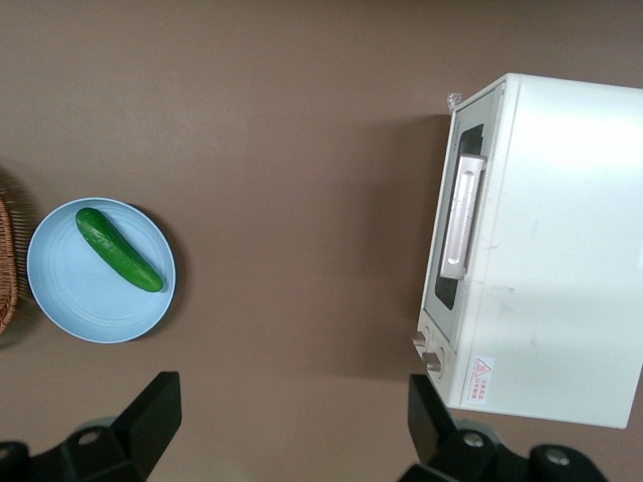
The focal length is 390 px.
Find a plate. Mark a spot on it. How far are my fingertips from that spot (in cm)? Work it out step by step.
Where the fingertips would meet: at (301, 374), depth ≈ 15.5 cm
Plate: at (78, 291), depth ≈ 60.2 cm
Ahead = object depth − fingertip depth = 60.2 − 15.5 = 44.7 cm
Right of the fingertips ≈ -37.8 cm
Down from the fingertips ≈ 2.5 cm
Straight-line distance = √(ahead² + right² + down²) = √(44.7² + (-37.8)² + 2.5²) = 58.6 cm
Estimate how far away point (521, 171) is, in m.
0.386
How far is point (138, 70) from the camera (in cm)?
56.7
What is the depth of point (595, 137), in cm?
37.9
